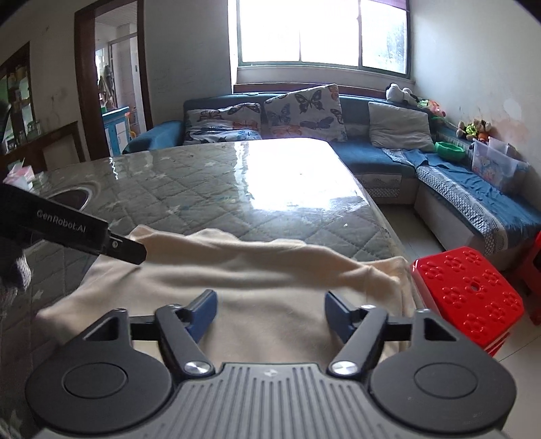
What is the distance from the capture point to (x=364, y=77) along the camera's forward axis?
228.2 centimetres

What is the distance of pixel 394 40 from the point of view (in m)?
2.041

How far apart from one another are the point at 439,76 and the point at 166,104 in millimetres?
2715

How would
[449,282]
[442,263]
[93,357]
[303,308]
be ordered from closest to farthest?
1. [93,357]
2. [303,308]
3. [449,282]
4. [442,263]

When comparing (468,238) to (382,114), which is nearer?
(468,238)

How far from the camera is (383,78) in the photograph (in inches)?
89.30

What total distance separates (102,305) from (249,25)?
3.049 metres

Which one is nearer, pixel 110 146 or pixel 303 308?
pixel 303 308

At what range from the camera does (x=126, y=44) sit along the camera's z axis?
2749 millimetres

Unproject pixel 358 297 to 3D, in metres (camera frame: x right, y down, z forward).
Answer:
(0.062, 0.045, 0.169)

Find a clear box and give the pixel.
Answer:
(494,165)

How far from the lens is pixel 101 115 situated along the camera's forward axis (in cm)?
207.4

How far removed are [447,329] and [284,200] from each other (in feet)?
0.949

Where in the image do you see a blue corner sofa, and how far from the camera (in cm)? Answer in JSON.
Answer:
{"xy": [456, 189], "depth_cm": 111.4}

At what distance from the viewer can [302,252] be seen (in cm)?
20.2

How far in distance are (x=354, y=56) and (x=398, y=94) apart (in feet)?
2.972

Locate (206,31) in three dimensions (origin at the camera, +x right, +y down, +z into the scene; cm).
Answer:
(-55.2, -172.1, 155.3)

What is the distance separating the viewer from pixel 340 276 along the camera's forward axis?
0.607 feet

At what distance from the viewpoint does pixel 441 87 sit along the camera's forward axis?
1782 millimetres
